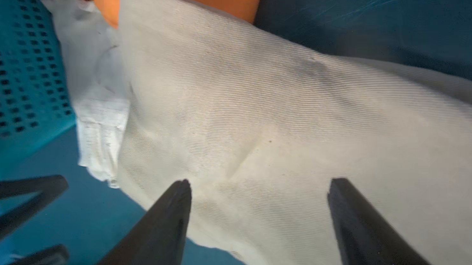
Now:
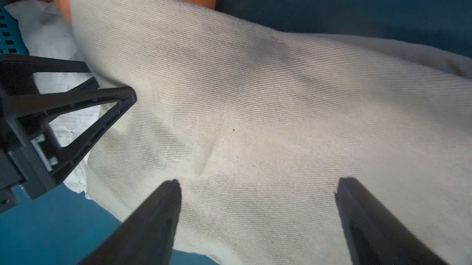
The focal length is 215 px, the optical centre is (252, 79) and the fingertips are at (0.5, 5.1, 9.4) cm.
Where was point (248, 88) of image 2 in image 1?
[288, 105]
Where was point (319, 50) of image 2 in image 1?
[359, 76]
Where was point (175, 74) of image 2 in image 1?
[219, 86]
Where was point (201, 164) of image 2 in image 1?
[233, 168]
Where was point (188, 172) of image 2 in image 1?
[219, 175]
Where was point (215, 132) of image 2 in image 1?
[252, 142]
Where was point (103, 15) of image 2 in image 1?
[152, 22]
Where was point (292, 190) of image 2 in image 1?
[320, 200]
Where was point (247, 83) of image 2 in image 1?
[288, 100]
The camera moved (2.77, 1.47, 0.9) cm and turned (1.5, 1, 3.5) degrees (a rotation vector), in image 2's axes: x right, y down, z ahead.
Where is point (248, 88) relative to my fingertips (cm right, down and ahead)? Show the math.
In image 1: (288, 105)
Lens distortion: small
Without the rotation = (288, 105) rotated by (-1.5, -1, -3.5) degrees = (286, 109)
Shift in x = 286 - 248 = 38 px
Pixels from centre = 286 - 252 = 34 px
Depth = (focal length * move right - pixels from centre * move ahead) / shift = (215 * 2.77 - 34 * 0.9) / 38 = (595.55 - 30.6) / 38 = 564.95 / 38 = 14.9 cm
Right of the camera = (x - centre x) * depth / focal length = (248 - 252) * 14.9 / 215 = -0.3 cm
Down from the camera = (y - centre y) * depth / focal length = (88 - 79) * 14.9 / 215 = 0.6 cm
Offset = (right, down, depth) - fingertips = (-0.3, 0.6, 14.9) - (0.5, 5.1, 9.4) = (-0.8, -4.5, 5.5) cm
Would the fingertips close on that exact spot? no
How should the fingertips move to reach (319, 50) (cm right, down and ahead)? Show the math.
In image 1: (359, 76)
Lens distortion: small
Without the rotation = (359, 76) rotated by (-1.5, -1, -3.5) degrees = (354, 75)
Shift in x = 354 - 319 = 35 px
Pixels from centre = 354 - 252 = 102 px
Depth = (focal length * move right - pixels from centre * move ahead) / shift = (215 * 2.77 - 102 * 0.9) / 35 = (595.55 - 91.8) / 35 = 503.75 / 35 = 14.4 cm
Right of the camera = (x - centre x) * depth / focal length = (319 - 252) * 14.4 / 215 = 4.5 cm
Down from the camera = (y - centre y) * depth / focal length = (50 - 79) * 14.4 / 215 = -1.9 cm
Offset = (right, down, depth) - fingertips = (4.5, -1.9, 14.4) - (0.5, 5.1, 9.4) = (4.0, -7.0, 5.0) cm
Would the fingertips close on that exact spot? no
